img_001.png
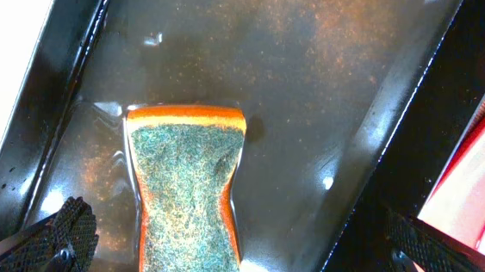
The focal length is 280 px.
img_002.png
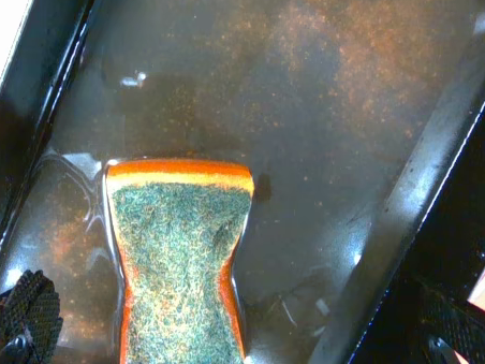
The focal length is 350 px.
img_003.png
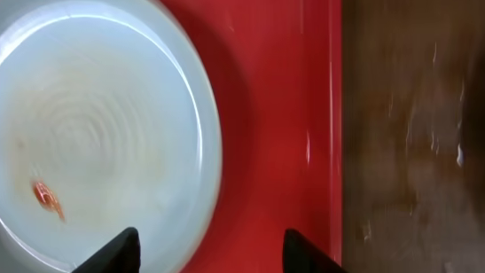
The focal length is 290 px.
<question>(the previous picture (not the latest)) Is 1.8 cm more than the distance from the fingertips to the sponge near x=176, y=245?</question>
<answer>no</answer>
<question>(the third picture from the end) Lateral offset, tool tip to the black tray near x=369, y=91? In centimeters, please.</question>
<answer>right by 8.1 cm</answer>
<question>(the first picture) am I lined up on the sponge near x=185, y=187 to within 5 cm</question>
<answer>yes</answer>
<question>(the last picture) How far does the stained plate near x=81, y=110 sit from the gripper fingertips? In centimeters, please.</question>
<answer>11.2 cm</answer>
